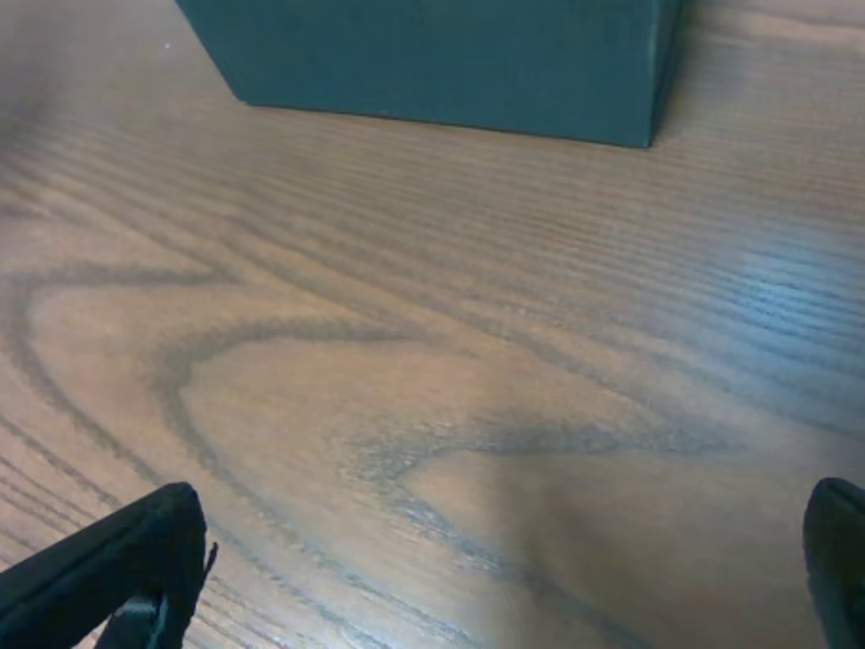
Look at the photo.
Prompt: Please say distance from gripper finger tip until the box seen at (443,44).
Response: Around 0.198 m to the box seen at (443,44).

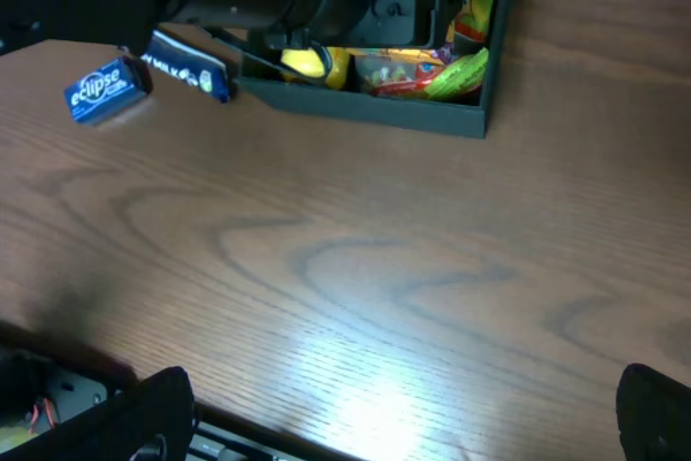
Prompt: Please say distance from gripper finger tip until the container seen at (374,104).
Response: Around 0.286 m to the container seen at (374,104).

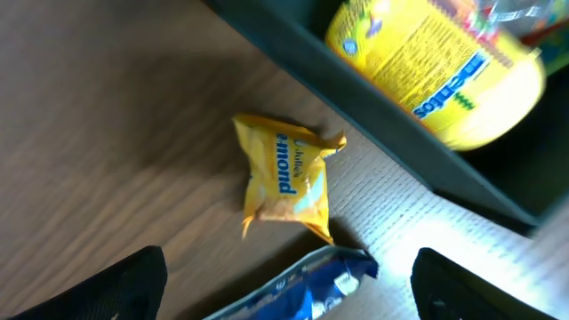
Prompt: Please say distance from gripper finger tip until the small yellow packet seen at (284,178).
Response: Around 0.058 m to the small yellow packet seen at (284,178).

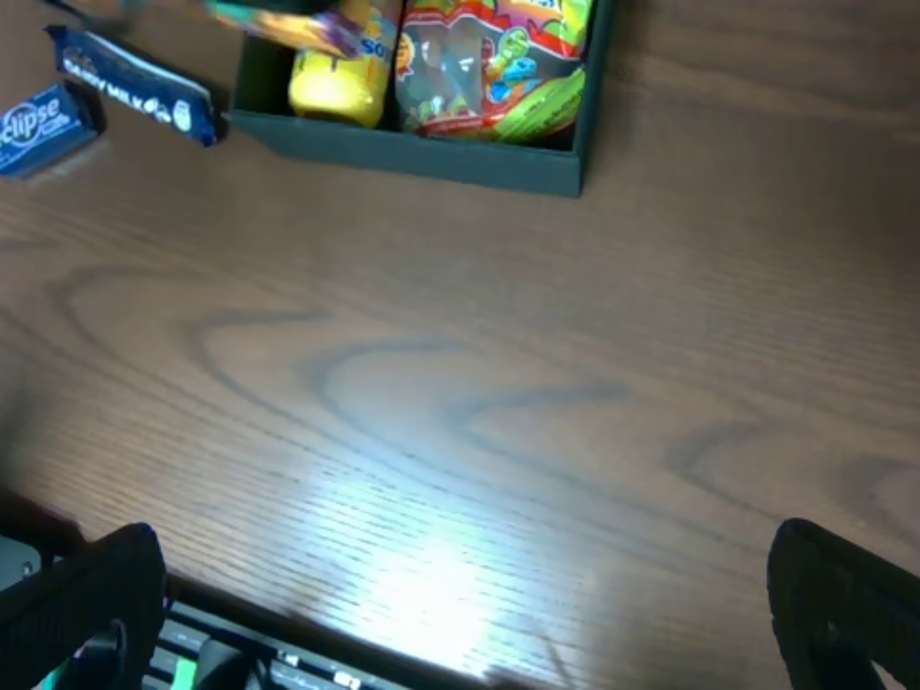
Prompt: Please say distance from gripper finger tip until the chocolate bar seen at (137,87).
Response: Around 0.433 m to the chocolate bar seen at (137,87).

